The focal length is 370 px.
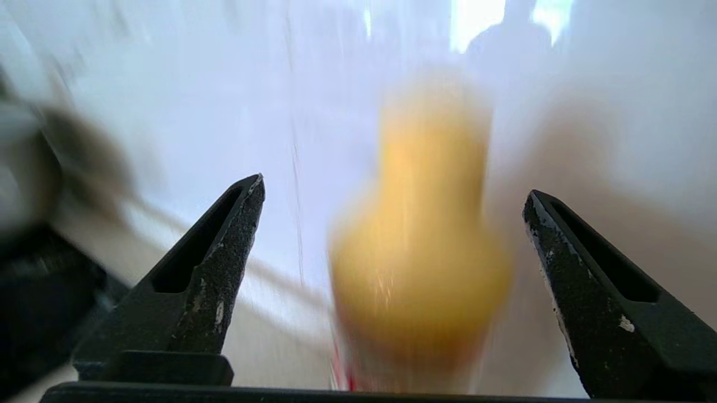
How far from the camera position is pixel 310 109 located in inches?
8.97

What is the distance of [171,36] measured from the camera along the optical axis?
0.891 ft

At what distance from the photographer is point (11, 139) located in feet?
1.217

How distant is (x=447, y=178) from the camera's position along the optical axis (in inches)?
7.78

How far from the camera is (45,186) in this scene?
1.360ft

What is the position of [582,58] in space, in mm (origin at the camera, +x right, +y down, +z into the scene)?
(85, -56, 137)

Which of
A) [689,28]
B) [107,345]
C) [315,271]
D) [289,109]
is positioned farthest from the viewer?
[315,271]

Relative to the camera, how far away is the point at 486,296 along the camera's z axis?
21.5 centimetres

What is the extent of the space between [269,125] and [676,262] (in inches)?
9.29

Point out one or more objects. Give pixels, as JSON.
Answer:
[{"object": "blurred yellow-capped bottle", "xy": [420, 251]}]

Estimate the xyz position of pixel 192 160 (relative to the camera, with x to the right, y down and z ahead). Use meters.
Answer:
(-0.155, -0.042, 0.337)

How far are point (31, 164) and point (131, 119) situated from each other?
0.135 m

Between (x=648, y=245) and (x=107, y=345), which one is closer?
(x=107, y=345)

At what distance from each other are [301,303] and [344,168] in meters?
0.138

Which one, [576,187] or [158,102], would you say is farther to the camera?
[158,102]

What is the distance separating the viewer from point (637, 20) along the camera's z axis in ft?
0.408

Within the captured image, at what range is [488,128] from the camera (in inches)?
6.73

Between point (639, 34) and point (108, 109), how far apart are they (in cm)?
44.9
